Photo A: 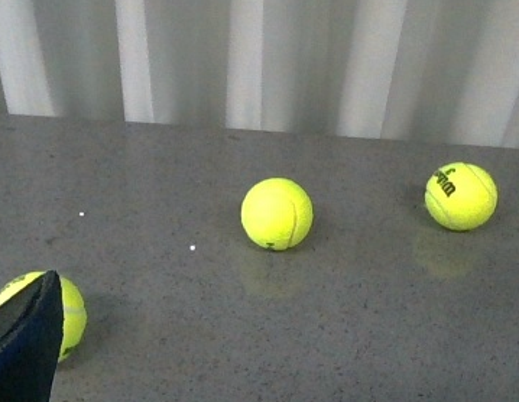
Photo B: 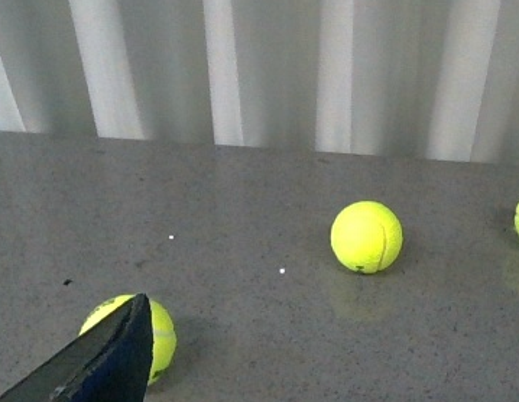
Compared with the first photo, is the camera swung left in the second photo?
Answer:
yes
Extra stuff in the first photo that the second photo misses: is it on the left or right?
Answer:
right
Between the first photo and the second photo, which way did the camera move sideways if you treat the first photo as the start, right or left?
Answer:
left
